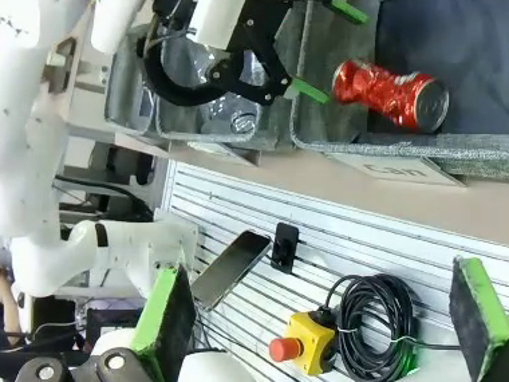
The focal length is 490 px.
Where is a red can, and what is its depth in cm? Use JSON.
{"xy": [391, 93], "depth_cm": 45.7}
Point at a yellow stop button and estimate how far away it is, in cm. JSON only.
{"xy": [306, 337], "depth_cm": 70.1}
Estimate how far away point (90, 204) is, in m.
2.589
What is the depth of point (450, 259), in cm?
60.8
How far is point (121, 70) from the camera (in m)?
1.050
